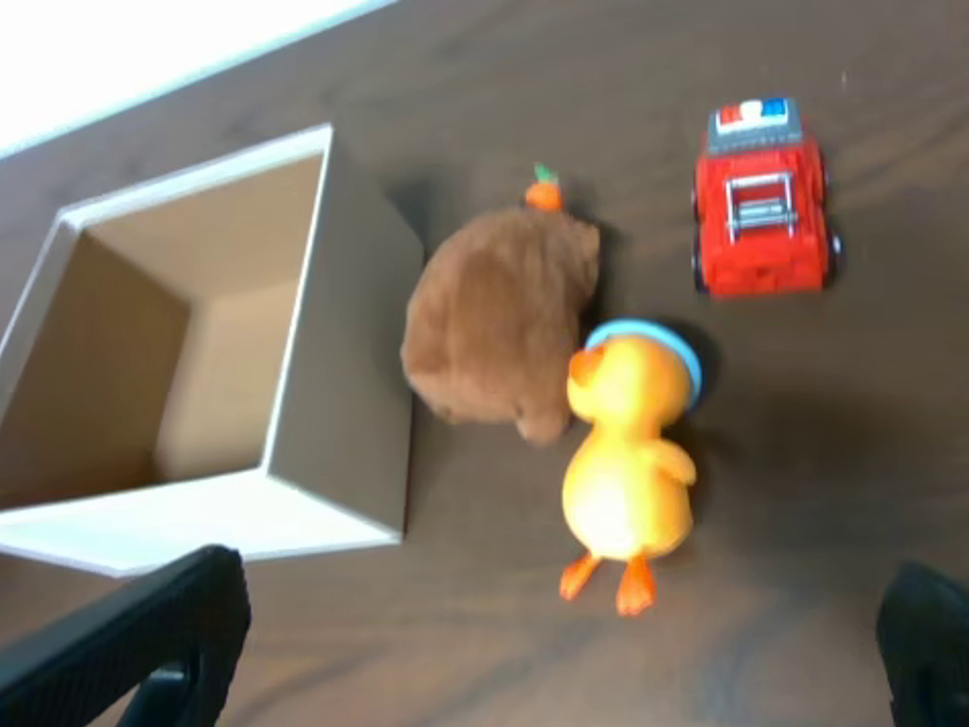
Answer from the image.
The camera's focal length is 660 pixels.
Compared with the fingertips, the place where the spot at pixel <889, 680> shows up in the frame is lower.
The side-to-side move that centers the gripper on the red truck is 0.089 m to the right.
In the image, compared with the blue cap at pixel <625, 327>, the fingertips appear lower.
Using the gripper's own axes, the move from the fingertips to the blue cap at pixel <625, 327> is 0.030 m to the right, 0.034 m down and 0.197 m forward.
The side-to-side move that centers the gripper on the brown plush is 0.021 m to the left.
